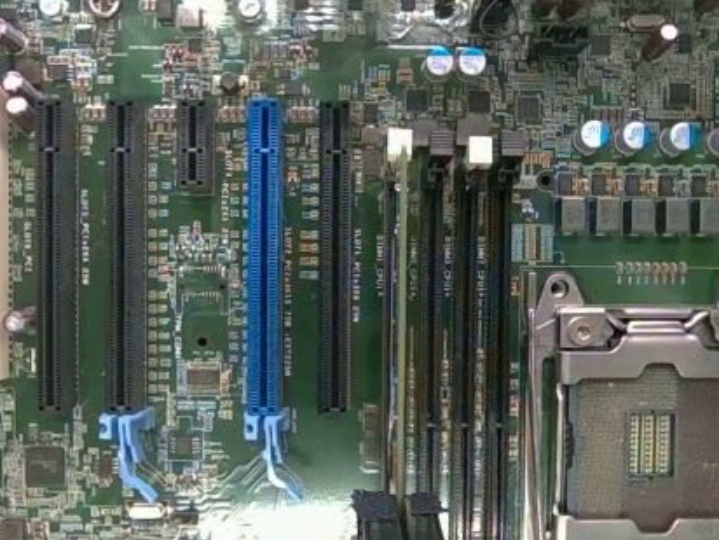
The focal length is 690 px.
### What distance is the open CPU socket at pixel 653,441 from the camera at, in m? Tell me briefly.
The z-distance from the camera to the open CPU socket at pixel 653,441 is 0.205 metres.

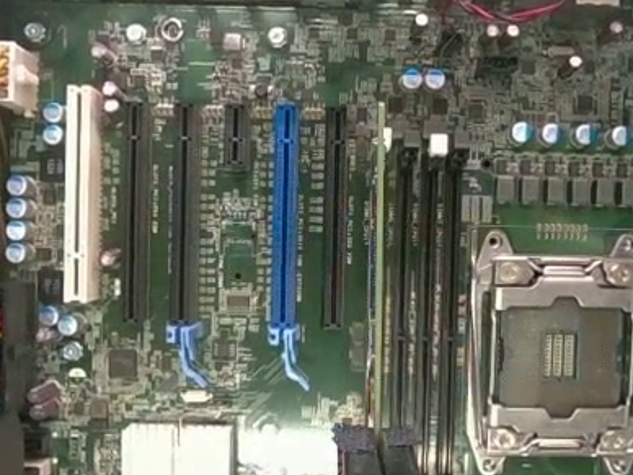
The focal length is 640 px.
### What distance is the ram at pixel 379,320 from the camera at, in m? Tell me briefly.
The z-distance from the camera to the ram at pixel 379,320 is 0.263 metres.

